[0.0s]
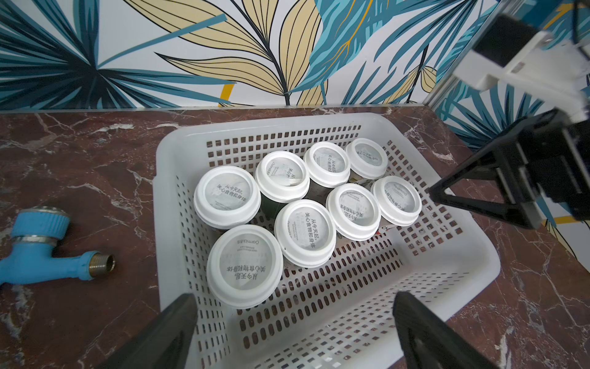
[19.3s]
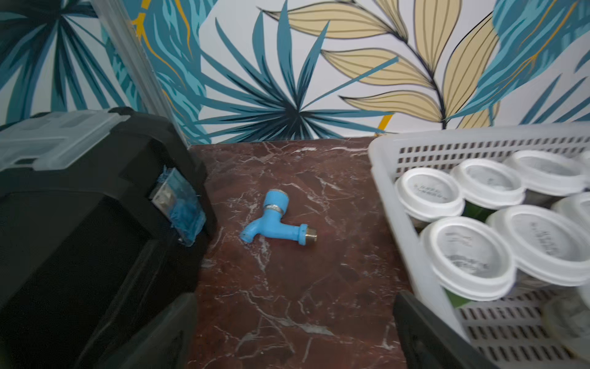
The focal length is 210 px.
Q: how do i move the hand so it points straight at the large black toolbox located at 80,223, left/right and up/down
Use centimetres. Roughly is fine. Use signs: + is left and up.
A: [+14, +1]
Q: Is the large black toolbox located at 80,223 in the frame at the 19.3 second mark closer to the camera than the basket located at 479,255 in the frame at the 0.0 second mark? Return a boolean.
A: True
